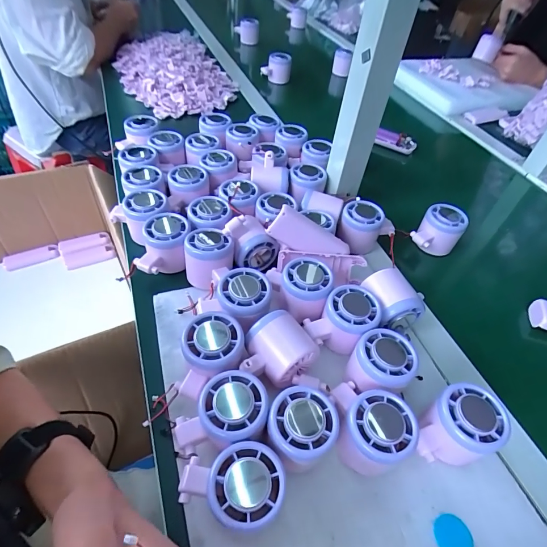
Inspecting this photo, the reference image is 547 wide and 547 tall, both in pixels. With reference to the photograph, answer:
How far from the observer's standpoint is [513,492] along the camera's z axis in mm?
299

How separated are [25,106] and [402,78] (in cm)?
100.1

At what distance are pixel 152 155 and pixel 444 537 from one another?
0.548 m

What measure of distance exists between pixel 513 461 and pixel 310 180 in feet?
1.286

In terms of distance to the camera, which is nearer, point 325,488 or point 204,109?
point 325,488

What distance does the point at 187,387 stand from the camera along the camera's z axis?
12.11 inches

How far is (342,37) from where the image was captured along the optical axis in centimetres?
125.0

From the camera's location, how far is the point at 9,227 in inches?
29.01

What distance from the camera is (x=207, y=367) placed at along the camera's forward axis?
0.989 feet

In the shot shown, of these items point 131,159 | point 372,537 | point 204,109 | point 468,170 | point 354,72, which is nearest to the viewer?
point 372,537

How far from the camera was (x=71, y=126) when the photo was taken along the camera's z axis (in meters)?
1.012

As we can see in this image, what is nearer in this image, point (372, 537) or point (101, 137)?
point (372, 537)

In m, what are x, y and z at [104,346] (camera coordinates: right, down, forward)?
(-0.228, 0.099, 0.472)

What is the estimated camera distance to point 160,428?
1.046 ft

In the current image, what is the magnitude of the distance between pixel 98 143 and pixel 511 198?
3.797 ft

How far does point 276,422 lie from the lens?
275mm

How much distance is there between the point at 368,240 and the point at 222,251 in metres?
0.206

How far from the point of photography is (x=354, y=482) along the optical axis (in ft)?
0.956

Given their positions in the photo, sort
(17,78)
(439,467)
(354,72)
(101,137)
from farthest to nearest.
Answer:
(101,137) > (17,78) > (354,72) > (439,467)

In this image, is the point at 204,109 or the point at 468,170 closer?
the point at 204,109

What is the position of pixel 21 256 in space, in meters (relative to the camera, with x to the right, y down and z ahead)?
(-0.554, -0.037, 0.773)

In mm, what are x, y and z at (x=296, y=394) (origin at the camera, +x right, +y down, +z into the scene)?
(19, 99, 287)

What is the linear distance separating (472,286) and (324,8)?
1.110 m
